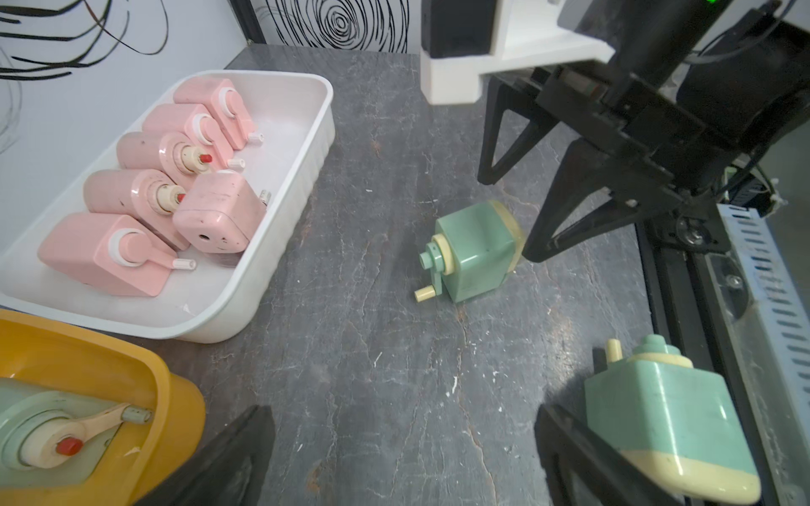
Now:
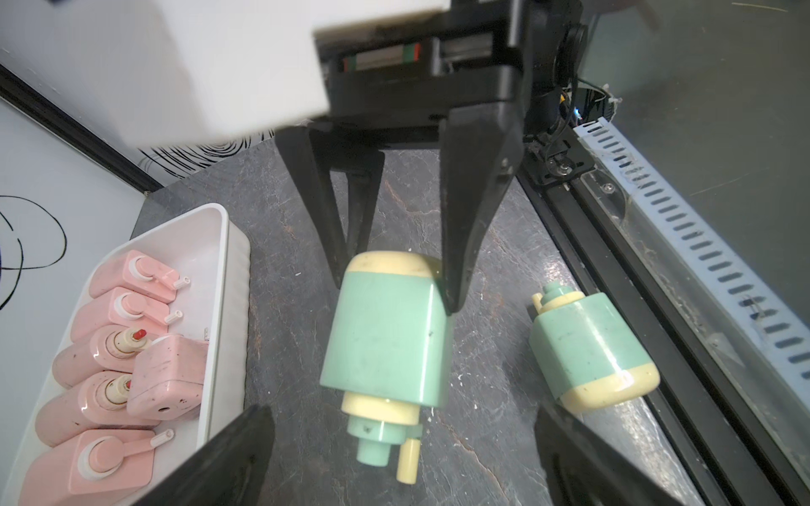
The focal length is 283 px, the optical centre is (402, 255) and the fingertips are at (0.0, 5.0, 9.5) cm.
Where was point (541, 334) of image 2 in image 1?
[628, 379]
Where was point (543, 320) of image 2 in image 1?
[641, 367]
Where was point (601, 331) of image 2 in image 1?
[709, 413]
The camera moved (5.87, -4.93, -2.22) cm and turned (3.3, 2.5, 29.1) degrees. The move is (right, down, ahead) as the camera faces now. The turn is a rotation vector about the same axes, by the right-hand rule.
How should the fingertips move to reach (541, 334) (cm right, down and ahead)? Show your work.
In image 1: (628, 379)
Lens distortion: small
Corrected for the turn = (628, 379) rotated by (-3.3, -2.5, -29.1) degrees = (646, 272)
Disparity in x = 646 - 541 = 105 px
Pixels from centre = 646 - 402 = 244 px
Depth = (focal length * move right - pixels from centre * move ahead) / disparity = (283 * 5.87 - 244 * (-2.22)) / 105 = (1661.21 - (-541.68)) / 105 = 2202.89 / 105 = 21.0 cm
Right of the camera ~ 10.3 cm
Down from the camera ~ 5.5 cm
From the fingertips = (right, down, depth) - fingertips = (10.3, 5.5, 21.0) - (0.0, 5.0, 9.5) = (10.3, 0.5, 11.5) cm
Between the fingers? no
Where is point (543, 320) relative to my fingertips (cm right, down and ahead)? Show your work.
In image 1: (641, 367)
Lens distortion: small
Corrected for the turn = (641, 367) rotated by (-3.3, -2.5, -29.1) degrees = (651, 255)
Disparity in x = 651 - 543 = 108 px
Pixels from centre = 651 - 402 = 249 px
Depth = (focal length * move right - pixels from centre * move ahead) / disparity = (283 * 5.87 - 249 * (-2.22)) / 108 = (1661.21 - (-552.78)) / 108 = 2213.99 / 108 = 20.5 cm
Right of the camera ~ 10.2 cm
Down from the camera ~ 4.5 cm
From the fingertips = (right, down, depth) - fingertips = (10.2, 4.5, 20.5) - (0.0, 5.0, 9.5) = (10.2, -0.5, 11.0) cm
Between the fingers? no
